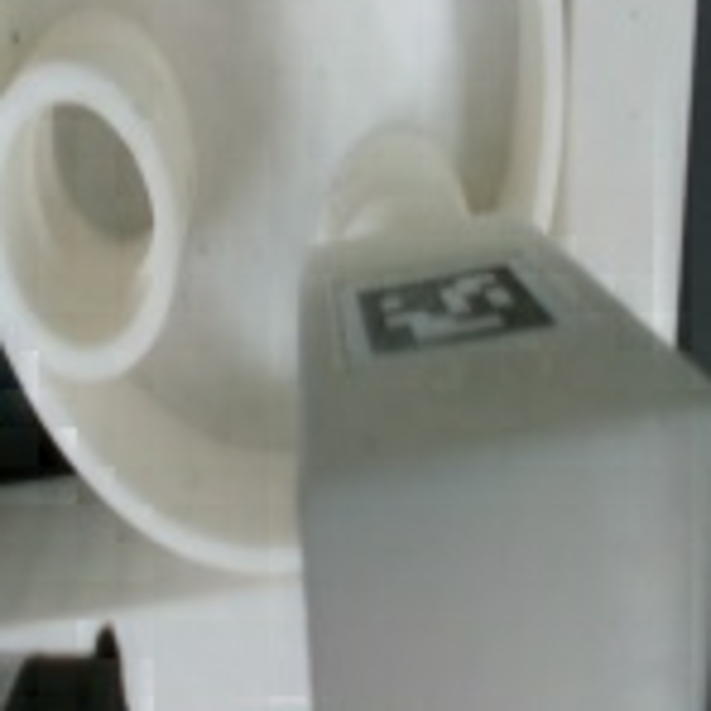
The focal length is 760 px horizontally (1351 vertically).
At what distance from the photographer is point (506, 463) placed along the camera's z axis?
0.061 metres

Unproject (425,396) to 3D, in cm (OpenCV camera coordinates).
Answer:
(0.7, 0.2, 7.1)

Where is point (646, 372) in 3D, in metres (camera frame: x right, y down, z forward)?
(0.027, 0.001, 0.069)

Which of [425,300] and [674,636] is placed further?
[425,300]

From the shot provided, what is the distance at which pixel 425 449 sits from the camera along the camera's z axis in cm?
6.3

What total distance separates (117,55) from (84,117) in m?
0.016

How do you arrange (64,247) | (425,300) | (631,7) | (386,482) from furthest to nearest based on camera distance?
(64,247), (631,7), (425,300), (386,482)

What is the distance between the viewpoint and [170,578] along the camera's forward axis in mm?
152

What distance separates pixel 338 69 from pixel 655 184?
0.059 m

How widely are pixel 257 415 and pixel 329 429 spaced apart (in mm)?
94

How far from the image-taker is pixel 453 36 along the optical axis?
0.463ft

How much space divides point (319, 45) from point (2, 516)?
0.091m

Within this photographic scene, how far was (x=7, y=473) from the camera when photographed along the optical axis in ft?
0.579

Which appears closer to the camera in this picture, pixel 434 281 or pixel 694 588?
pixel 694 588

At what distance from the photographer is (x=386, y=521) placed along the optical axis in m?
0.061

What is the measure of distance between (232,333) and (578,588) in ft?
0.337

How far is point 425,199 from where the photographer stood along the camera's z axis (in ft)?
0.463

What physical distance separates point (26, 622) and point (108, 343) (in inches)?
1.55

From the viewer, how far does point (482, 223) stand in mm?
118

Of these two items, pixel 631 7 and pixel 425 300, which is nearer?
pixel 425 300

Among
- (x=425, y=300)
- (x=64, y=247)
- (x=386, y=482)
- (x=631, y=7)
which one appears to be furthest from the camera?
(x=64, y=247)

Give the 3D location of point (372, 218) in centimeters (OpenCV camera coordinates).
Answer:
(0.3, -1.4, 13.9)

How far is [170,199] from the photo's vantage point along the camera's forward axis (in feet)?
0.420
